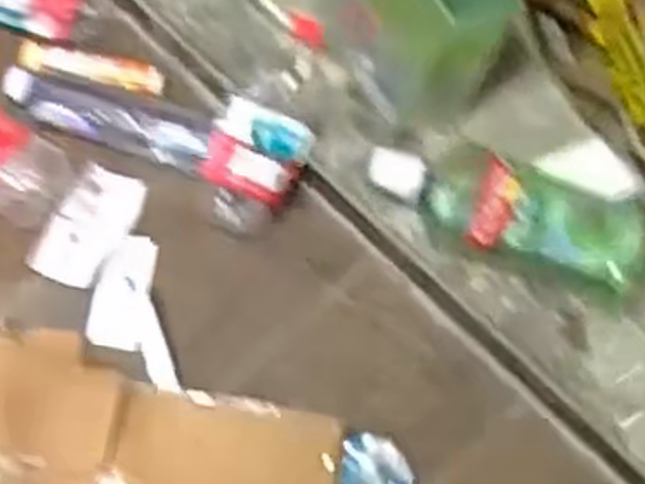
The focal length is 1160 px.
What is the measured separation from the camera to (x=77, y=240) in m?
1.133

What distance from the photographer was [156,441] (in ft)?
3.429

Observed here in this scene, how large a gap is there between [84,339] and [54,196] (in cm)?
15.2

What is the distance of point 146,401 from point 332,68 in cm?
38.3

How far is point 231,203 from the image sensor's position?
44.64 inches

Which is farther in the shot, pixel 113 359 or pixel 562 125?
pixel 562 125

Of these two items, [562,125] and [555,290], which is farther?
[562,125]

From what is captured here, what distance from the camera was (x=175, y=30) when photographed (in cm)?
122.2

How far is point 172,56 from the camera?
1216mm

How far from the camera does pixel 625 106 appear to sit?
0.992 metres

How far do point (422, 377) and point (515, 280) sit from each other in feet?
0.448

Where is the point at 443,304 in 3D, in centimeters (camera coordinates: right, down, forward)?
(11.7, 6.1, 114.7)

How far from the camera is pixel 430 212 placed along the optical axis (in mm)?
1080

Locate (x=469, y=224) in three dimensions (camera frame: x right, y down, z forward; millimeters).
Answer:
(131, -16, 1055)

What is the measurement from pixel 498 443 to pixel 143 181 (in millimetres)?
432

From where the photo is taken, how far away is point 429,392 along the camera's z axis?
3.743 feet

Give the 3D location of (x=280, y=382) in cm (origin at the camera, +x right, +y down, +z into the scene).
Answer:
(-4.1, 13.5, 111.7)

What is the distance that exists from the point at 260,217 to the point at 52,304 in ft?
0.726

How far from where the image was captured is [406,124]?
3.707 ft

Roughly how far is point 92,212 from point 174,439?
0.817 feet
